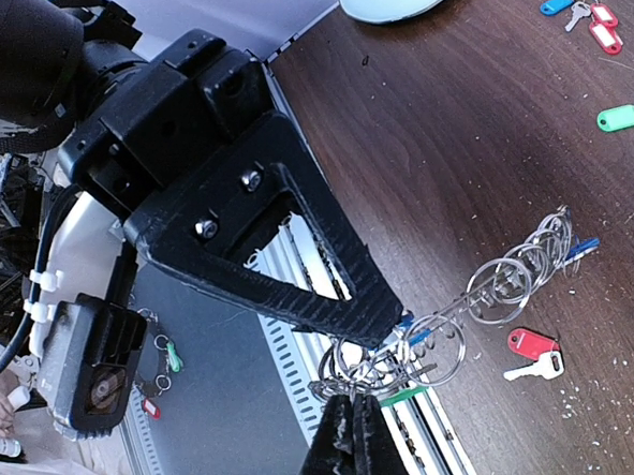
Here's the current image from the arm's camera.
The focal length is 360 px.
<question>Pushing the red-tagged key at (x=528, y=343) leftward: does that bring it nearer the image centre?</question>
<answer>yes</answer>
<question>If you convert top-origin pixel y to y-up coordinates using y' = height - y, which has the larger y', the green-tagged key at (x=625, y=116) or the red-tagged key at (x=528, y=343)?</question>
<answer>the green-tagged key</answer>
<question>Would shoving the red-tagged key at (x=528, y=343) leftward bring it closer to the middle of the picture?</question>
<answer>yes</answer>
